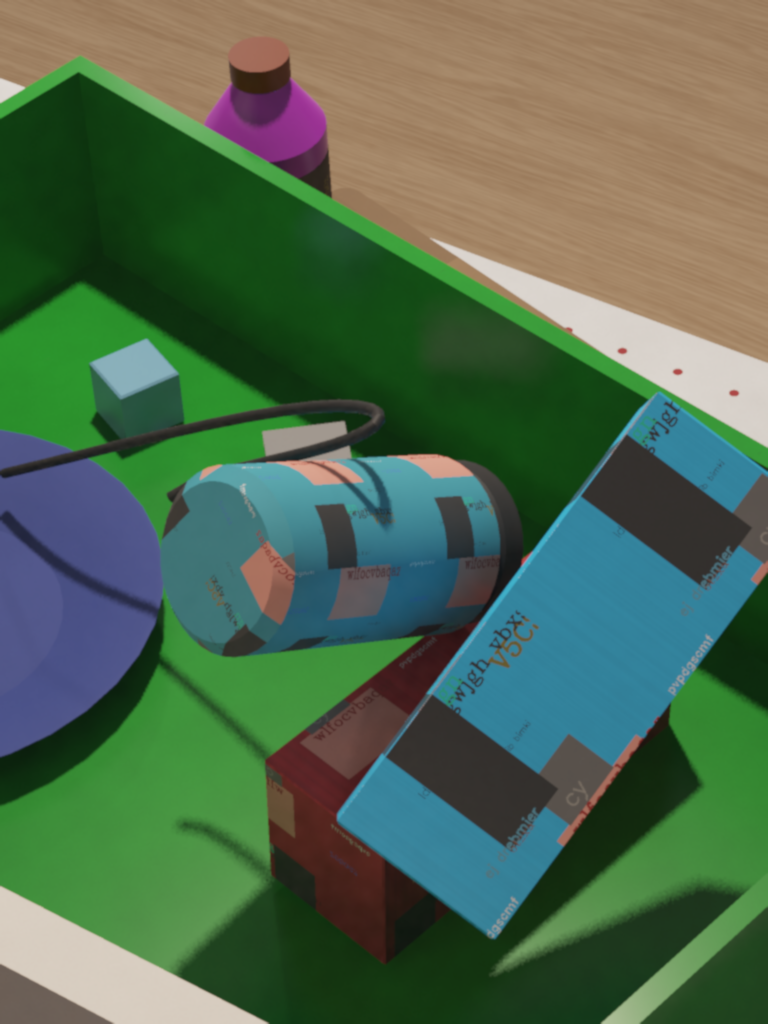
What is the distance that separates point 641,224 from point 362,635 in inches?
65.29

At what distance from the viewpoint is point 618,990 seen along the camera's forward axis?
125.7cm

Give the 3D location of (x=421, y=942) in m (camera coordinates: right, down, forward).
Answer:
(0.016, 0.179, 1.280)

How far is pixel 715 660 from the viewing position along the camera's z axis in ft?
4.556

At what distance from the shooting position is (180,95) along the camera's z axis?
301.9 cm

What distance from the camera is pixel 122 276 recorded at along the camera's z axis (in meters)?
1.607

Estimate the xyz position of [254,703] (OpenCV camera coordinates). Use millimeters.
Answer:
(-58, 86, 1382)

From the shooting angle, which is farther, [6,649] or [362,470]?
[6,649]

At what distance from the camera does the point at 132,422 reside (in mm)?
1502

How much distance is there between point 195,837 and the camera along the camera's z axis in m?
1.327

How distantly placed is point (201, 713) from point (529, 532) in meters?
0.186

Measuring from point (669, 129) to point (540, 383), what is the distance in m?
1.590

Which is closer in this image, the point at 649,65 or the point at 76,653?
the point at 76,653

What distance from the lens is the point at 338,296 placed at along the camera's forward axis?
1.478 meters

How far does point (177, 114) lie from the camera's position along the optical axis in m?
1.510

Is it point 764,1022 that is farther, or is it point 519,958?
point 519,958

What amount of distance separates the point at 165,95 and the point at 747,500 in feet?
6.347

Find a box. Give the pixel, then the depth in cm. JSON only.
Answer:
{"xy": [569, 667], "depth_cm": 115.6}

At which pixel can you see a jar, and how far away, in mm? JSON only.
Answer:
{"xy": [337, 551], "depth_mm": 1191}
